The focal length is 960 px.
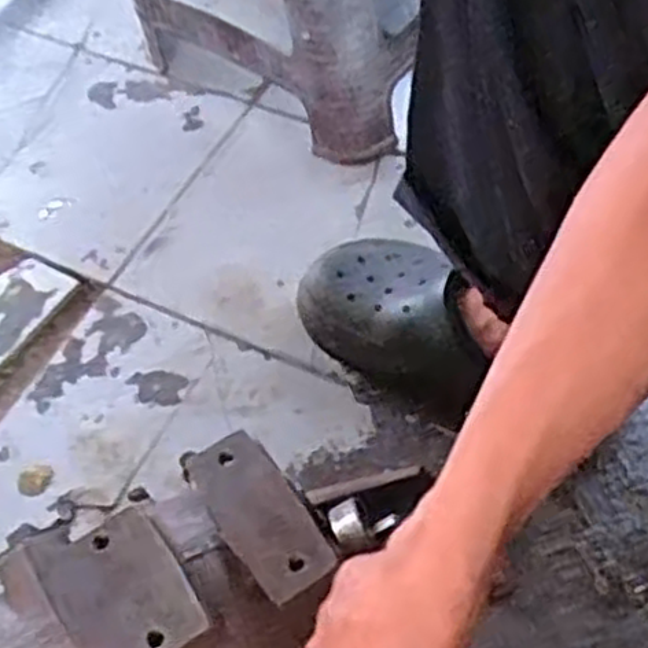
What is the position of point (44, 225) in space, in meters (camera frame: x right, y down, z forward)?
(-0.263, -0.093, 0.940)

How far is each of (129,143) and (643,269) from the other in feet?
2.309

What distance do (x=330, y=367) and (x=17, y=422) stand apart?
0.873ft

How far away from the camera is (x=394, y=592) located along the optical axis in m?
0.423

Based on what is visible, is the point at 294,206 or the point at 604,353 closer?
the point at 604,353

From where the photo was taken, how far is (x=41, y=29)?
110.3 centimetres

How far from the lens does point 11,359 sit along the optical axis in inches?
34.21

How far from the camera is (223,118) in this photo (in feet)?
3.256

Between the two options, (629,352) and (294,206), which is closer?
(629,352)

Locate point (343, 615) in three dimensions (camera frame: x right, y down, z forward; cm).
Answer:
(1.0, 13.8, 45.3)

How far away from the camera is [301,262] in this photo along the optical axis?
871mm

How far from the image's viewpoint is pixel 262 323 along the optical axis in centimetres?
84.7

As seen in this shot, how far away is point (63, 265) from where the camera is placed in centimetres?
91.6

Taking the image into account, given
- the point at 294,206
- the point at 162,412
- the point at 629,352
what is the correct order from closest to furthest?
the point at 629,352
the point at 162,412
the point at 294,206

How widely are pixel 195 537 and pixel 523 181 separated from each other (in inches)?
10.93

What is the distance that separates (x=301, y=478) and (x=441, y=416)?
0.123 m

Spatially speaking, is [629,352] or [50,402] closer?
[629,352]

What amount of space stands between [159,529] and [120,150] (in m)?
0.542

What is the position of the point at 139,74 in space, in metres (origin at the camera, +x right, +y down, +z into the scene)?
(-0.193, -0.264, 1.040)

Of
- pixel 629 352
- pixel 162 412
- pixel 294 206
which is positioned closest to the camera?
pixel 629 352

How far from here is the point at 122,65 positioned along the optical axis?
1.053 m

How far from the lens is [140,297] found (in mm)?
878

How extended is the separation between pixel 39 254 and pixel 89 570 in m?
0.480
